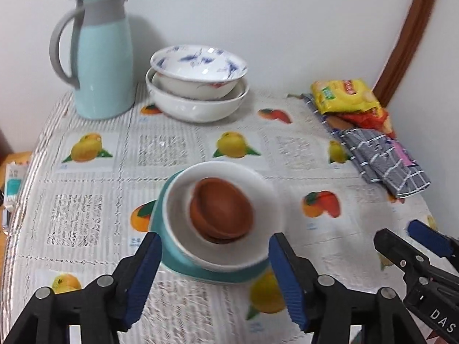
Q: Should the operator aim the camera further left or right to frame the jug in the middle?
A: Left.
Q: Splitting the image down the middle, would the right piece hold less or more of the jug than the left piece?
A: Less.
